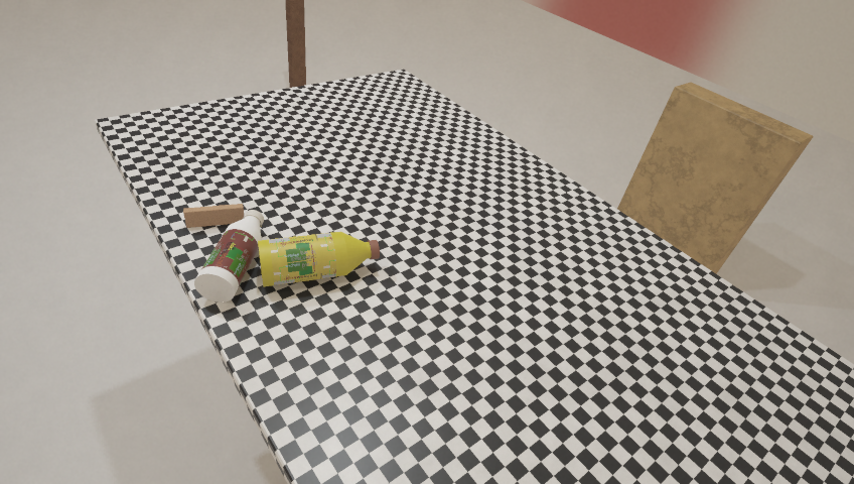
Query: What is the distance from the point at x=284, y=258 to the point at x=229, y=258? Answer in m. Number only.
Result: 0.076
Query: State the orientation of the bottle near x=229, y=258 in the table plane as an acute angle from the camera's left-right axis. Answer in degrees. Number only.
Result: 86
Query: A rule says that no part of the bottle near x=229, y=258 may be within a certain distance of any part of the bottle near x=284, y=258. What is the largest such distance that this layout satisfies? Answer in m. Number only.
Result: 0.005
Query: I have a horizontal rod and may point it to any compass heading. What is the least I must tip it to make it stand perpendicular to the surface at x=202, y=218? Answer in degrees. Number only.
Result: 0
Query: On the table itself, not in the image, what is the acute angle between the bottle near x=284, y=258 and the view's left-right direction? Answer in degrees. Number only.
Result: 19
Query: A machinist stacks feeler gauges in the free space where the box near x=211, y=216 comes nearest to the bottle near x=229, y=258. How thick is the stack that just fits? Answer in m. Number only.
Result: 0.017
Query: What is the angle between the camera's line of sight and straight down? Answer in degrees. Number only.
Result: 50
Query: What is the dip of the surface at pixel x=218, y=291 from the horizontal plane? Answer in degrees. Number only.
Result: 90
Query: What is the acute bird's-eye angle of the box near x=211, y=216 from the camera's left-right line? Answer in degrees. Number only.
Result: 19
